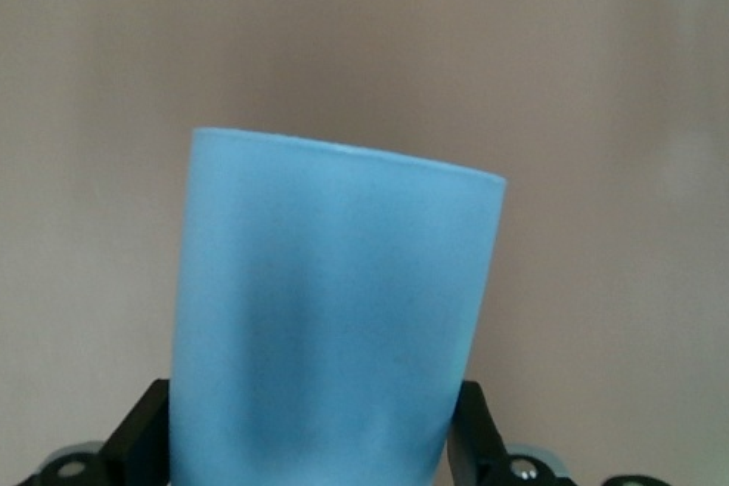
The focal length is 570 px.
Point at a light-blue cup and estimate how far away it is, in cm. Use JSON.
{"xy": [335, 260], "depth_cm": 15.3}
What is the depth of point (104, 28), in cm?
44.4
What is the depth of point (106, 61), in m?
0.442
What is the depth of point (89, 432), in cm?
39.7
